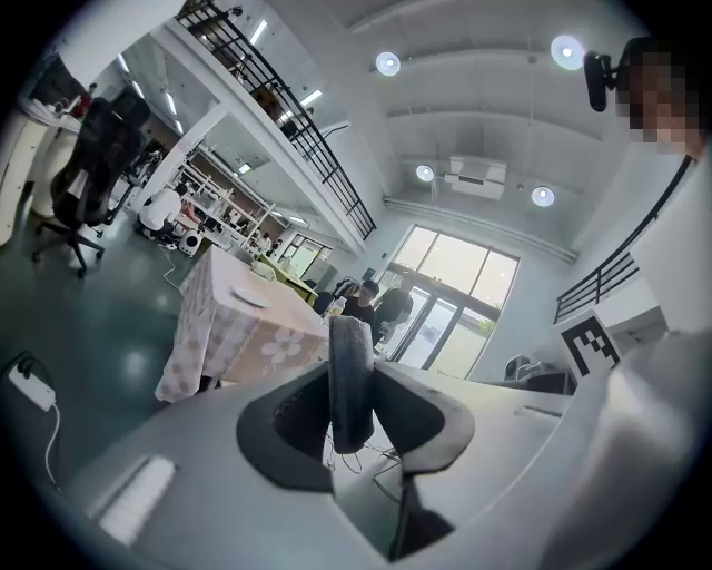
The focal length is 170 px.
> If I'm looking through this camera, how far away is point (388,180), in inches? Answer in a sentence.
Point (388,180) lies at roughly 203.1 in from the camera.
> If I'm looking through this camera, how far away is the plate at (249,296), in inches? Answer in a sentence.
The plate at (249,296) lies at roughly 21.6 in from the camera.
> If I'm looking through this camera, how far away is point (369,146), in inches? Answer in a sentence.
Point (369,146) lies at roughly 158.3 in from the camera.
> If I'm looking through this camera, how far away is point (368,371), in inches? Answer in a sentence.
Point (368,371) lies at roughly 3.4 in from the camera.
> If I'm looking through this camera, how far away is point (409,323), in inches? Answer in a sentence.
Point (409,323) lies at roughly 174.3 in from the camera.
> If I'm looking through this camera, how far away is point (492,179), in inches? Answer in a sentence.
Point (492,179) lies at roughly 119.7 in from the camera.
